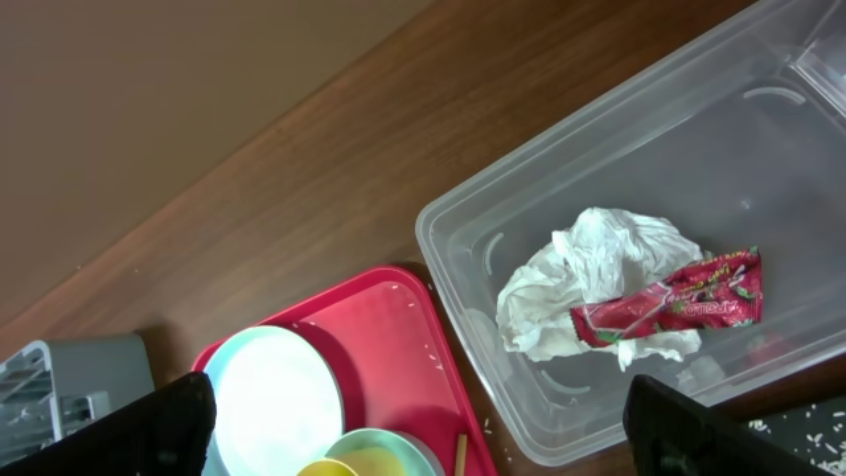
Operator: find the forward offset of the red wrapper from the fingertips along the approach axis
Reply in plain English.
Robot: The forward distance from the fingertips along the tool axis to the red wrapper is 176 mm.
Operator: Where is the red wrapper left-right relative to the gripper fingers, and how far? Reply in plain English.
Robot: With respect to the gripper tips, the lateral displacement of the red wrapper is 179 mm right.
